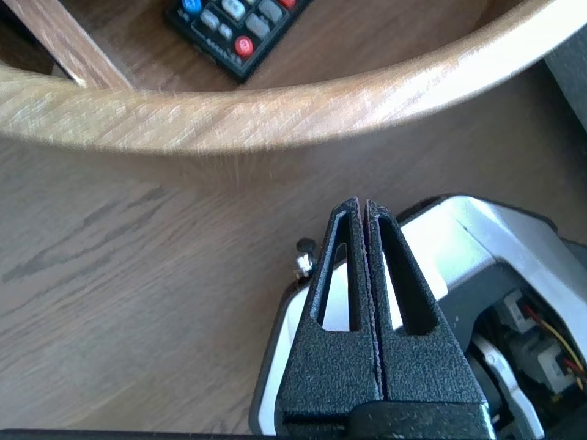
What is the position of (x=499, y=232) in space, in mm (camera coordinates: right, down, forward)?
(253, 15, 465)

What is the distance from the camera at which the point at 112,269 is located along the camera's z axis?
27.96 inches

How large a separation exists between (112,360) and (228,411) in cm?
22.4

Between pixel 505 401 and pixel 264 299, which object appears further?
pixel 264 299

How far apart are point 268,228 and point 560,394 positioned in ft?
1.72

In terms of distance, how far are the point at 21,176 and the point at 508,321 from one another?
822 millimetres

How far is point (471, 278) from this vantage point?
469 mm

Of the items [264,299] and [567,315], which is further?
[264,299]

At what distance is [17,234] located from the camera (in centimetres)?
70.2

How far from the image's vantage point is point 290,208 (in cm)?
72.5

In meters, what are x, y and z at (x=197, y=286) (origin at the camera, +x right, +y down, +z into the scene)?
(-0.169, 0.117, 0.717)

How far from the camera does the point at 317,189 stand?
2.390 feet

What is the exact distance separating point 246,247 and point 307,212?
0.411 ft

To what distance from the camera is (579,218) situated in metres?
0.74

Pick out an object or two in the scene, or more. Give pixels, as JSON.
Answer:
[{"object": "remote", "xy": [236, 27]}]

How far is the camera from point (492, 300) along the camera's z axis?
0.47 m

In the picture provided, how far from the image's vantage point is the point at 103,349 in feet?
2.33

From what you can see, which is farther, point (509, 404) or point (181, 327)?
point (181, 327)
